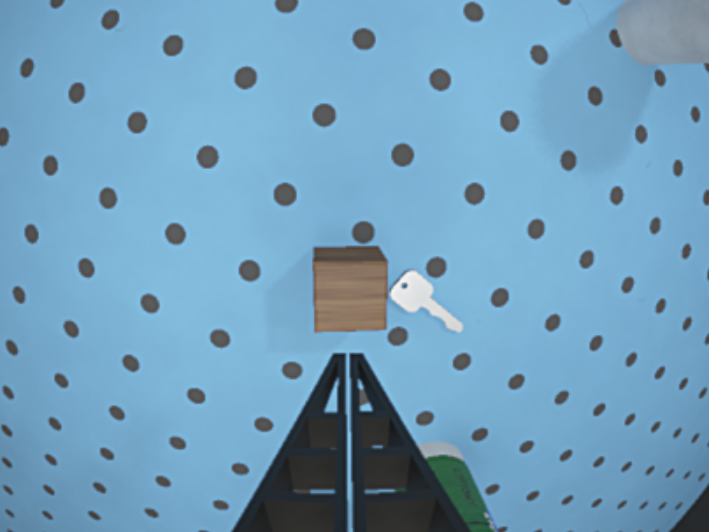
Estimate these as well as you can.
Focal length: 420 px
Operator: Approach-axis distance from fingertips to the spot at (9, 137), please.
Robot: 11.7 centimeters
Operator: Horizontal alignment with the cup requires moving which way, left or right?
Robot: Right
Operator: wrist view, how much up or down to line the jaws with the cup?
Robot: Up by 12.7 centimeters
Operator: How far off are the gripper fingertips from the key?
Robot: 12.9 centimeters
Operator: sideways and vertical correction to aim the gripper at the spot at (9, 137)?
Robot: Left by 21.8 centimeters and up by 5.9 centimeters
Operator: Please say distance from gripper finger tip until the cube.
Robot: 8.5 centimeters
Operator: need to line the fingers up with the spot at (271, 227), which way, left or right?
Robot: Left
